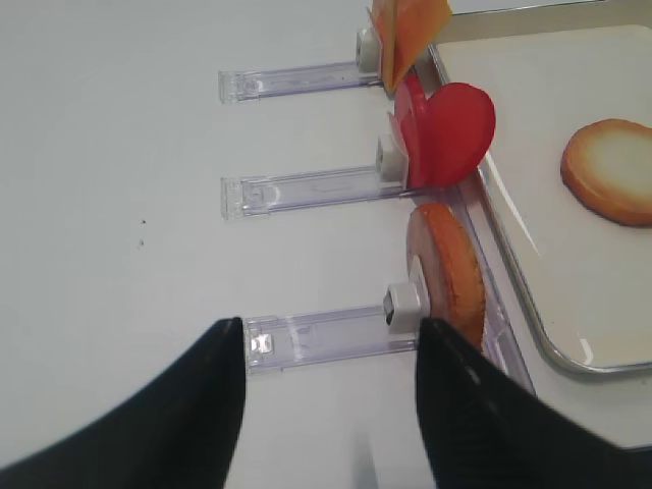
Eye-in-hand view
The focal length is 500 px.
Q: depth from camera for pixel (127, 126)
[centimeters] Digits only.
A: 46.0
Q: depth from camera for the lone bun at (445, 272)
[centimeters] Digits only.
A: 25.2
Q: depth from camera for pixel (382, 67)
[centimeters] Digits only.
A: 46.3
